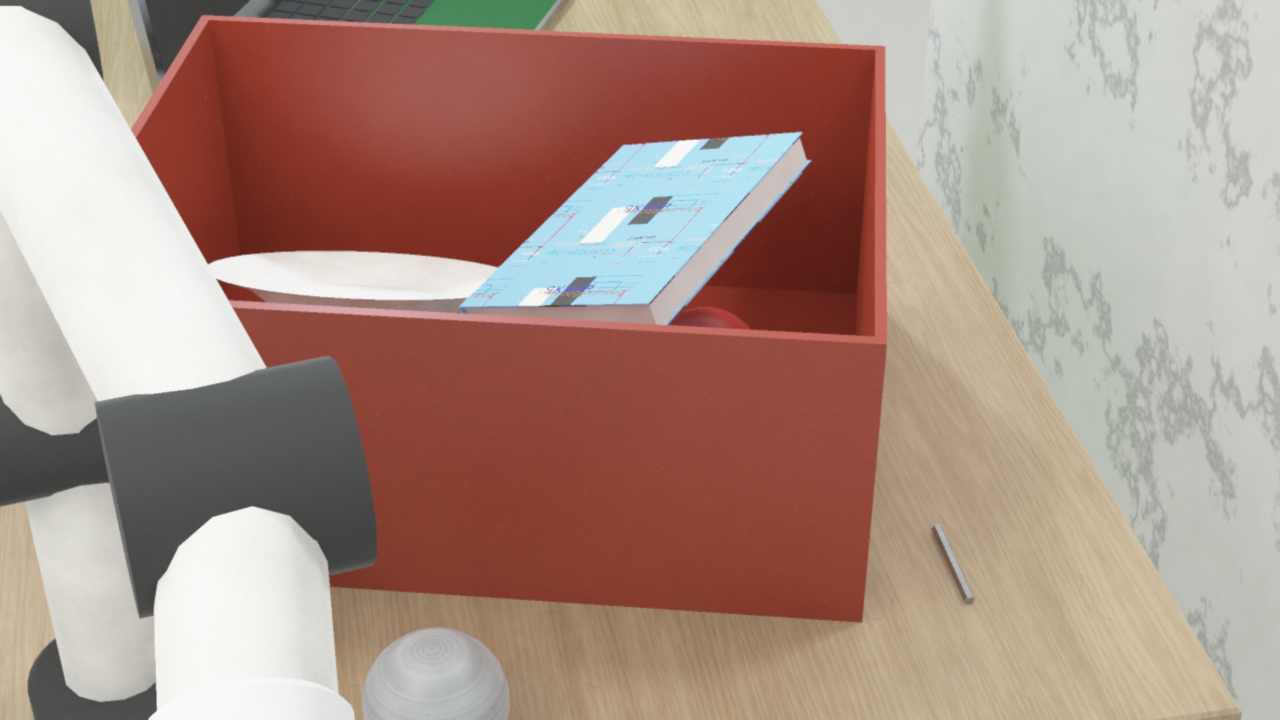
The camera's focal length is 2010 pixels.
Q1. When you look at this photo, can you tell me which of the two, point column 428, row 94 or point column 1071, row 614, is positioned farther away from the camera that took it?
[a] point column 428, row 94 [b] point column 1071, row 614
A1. a

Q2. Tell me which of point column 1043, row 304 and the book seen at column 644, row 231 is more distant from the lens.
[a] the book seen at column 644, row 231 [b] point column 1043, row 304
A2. b

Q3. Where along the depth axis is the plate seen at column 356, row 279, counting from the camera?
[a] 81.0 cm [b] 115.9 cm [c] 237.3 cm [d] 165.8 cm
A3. b

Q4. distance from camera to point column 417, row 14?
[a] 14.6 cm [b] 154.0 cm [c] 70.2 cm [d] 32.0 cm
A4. b

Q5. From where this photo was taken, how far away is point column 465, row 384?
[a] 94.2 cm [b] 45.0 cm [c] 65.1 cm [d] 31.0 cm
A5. a

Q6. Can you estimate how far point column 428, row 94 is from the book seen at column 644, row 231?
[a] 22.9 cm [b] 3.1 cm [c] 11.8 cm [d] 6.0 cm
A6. a

